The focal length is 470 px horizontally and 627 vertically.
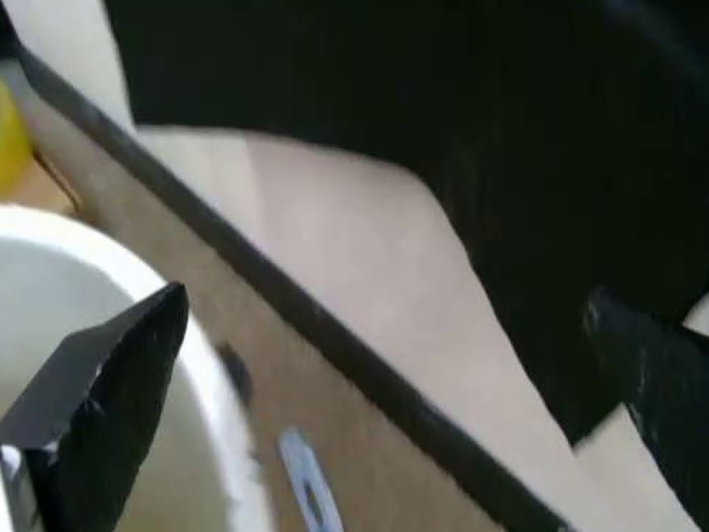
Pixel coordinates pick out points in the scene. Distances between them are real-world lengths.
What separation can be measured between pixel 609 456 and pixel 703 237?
0.158m

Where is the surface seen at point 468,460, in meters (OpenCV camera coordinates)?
(0.091, 0.117, 0.373)

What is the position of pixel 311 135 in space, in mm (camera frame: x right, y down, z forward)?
(-25, -54, 261)

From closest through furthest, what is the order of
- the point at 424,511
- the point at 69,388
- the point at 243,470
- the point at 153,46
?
the point at 69,388, the point at 243,470, the point at 153,46, the point at 424,511

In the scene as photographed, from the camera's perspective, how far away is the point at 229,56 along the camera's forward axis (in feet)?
0.804

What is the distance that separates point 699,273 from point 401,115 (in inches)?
5.08

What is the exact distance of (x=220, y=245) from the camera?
0.509 metres

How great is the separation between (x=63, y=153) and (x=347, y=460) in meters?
0.501

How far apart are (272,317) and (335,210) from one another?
17.3 cm

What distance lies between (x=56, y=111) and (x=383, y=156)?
0.614 metres

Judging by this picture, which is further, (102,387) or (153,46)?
(153,46)

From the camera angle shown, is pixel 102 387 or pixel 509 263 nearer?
pixel 102 387

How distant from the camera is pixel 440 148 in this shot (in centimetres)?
22.3

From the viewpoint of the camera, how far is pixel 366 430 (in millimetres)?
417

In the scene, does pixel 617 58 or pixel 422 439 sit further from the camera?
pixel 422 439

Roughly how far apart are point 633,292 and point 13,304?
0.241m

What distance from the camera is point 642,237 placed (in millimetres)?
159

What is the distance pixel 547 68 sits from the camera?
0.159 metres

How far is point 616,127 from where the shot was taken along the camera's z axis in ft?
0.493

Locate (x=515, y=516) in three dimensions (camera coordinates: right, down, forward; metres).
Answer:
(0.124, 0.146, 0.360)

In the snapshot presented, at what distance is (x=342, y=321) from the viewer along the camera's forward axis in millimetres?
409

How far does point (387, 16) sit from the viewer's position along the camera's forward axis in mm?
201

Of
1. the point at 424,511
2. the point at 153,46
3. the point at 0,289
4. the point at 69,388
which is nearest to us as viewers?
the point at 69,388
